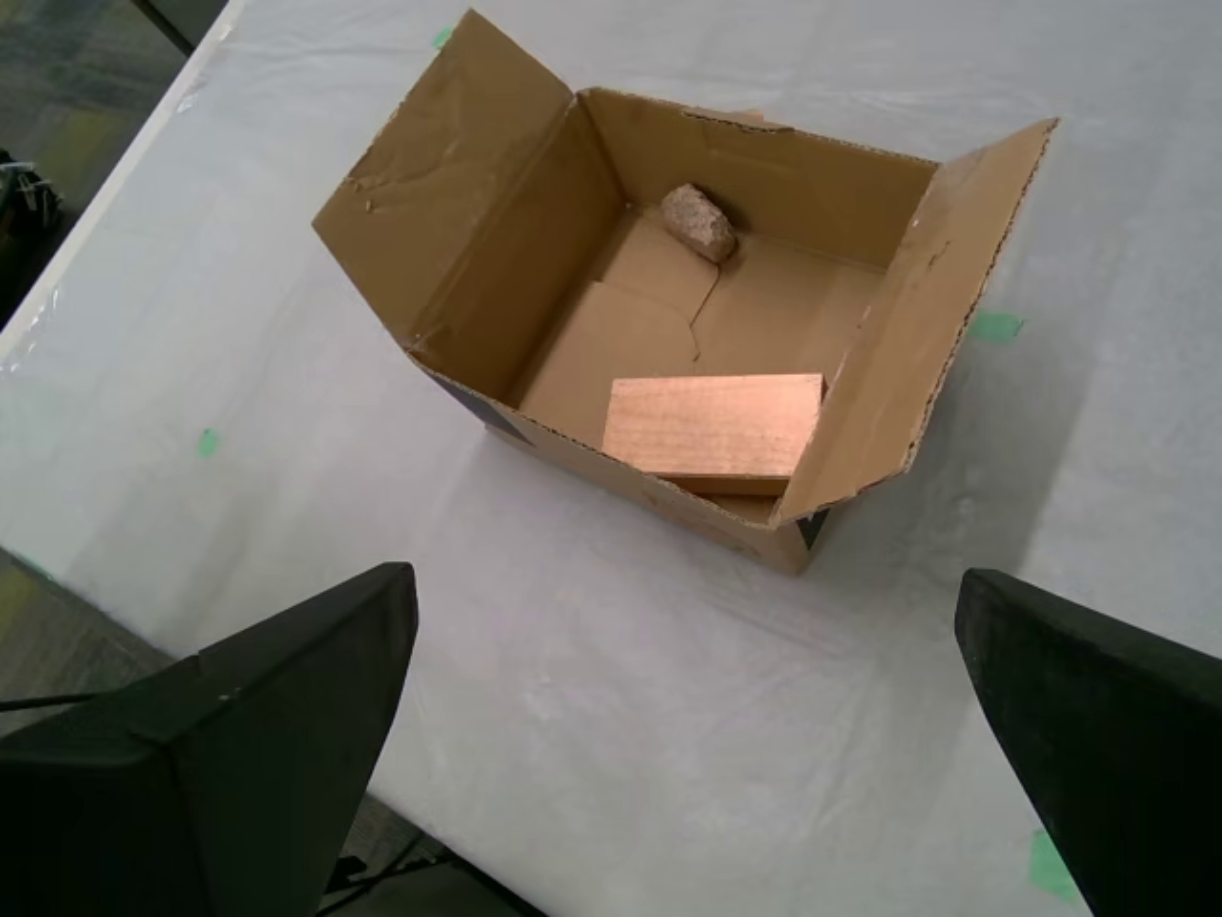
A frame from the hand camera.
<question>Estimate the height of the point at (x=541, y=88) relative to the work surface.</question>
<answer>Its height is 12.4 cm.</answer>
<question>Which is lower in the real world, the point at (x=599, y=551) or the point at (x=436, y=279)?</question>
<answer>It's the point at (x=599, y=551).</answer>
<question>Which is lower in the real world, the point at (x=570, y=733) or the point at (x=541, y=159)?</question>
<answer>It's the point at (x=570, y=733).</answer>
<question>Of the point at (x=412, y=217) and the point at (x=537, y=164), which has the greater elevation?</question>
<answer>It's the point at (x=412, y=217).</answer>
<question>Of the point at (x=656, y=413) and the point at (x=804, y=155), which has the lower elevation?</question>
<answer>It's the point at (x=656, y=413).</answer>
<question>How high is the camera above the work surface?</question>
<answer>The camera is at 42.1 cm.</answer>
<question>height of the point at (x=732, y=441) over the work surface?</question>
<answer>Its height is 4.3 cm.</answer>
